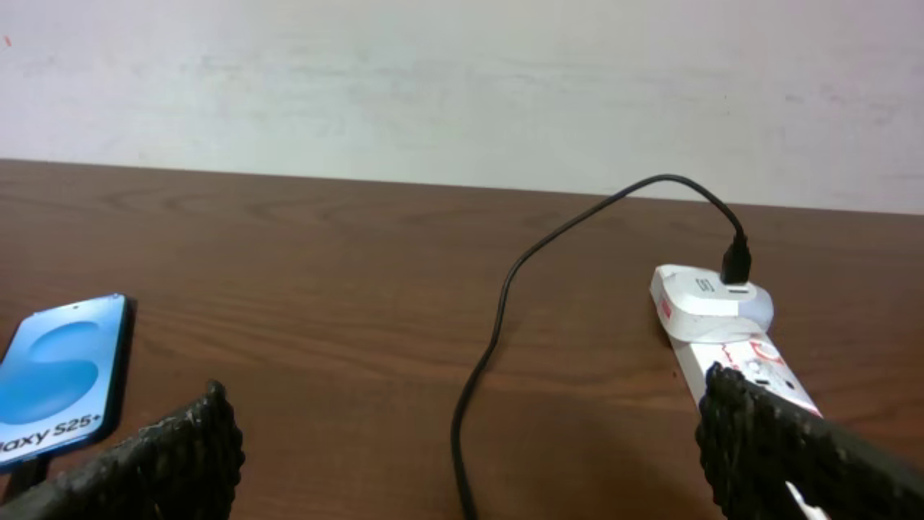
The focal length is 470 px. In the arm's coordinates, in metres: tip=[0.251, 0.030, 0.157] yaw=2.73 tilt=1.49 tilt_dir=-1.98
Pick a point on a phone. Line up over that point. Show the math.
Phone: at (62, 369)
Spot straight below the gripper: below the picture
Gap right in the picture ≈ -0.273 m
Gap up in the picture ≈ 0.175 m
Picture right, in the arm's axes = (cos(yaw), sin(yaw)) = (cos(2.73), sin(2.73)) = (-0.916, 0.400)
Picture up, in the arm's axes = (-sin(yaw), cos(yaw)) = (-0.400, -0.916)
Move = gap right × picture right + gap up × picture up = -0.273 × (-0.916, 0.400) + 0.175 × (-0.400, -0.916) = (0.180, -0.270) m
New position = tip + move = (0.251, 0.030) + (0.180, -0.270) = (0.431, -0.240) m
Length of the move = √(0.180² + (-0.270)²) = 0.324 m
Lined up before moving (within 0.02 m)? 0.324 ≥ 0.02, so no
